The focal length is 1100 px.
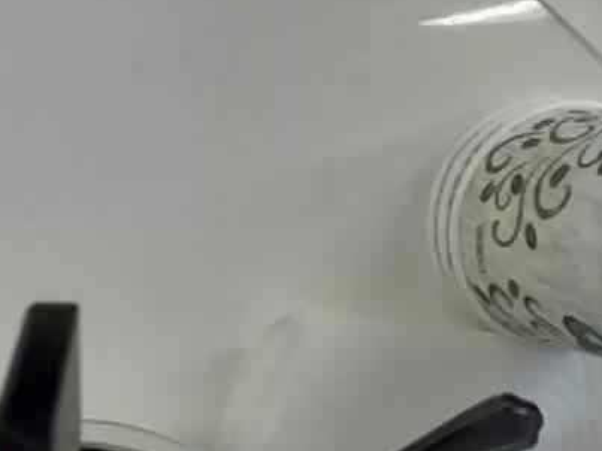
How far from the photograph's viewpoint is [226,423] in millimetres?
399

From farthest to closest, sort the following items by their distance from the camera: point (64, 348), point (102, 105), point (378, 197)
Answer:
point (378, 197) > point (102, 105) > point (64, 348)

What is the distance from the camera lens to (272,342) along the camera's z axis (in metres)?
0.380

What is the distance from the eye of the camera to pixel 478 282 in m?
0.386

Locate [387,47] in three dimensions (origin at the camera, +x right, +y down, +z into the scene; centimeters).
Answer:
(3.0, -6.3, 39.5)

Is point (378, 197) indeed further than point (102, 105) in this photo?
Yes

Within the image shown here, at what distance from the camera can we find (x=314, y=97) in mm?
390

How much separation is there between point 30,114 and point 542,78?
0.187 m

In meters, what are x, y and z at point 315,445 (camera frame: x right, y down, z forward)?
(0.004, 0.077, 0.385)

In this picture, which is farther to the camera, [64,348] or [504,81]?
[504,81]

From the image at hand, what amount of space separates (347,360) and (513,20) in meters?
0.138

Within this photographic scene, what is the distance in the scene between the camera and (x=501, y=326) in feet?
1.304

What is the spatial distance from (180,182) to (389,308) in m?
0.093

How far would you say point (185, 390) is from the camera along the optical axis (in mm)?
393

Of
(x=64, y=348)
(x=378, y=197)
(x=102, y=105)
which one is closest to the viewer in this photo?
(x=64, y=348)

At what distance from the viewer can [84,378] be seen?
1.251 ft

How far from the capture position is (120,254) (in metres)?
0.378

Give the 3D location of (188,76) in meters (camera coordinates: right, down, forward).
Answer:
(-0.039, -0.051, 0.375)

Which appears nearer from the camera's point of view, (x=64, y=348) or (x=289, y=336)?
(x=64, y=348)

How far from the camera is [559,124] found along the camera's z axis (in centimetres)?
37.7

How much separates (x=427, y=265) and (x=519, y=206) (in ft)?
0.199

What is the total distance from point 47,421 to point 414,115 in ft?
0.965

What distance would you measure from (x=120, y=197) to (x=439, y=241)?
116mm
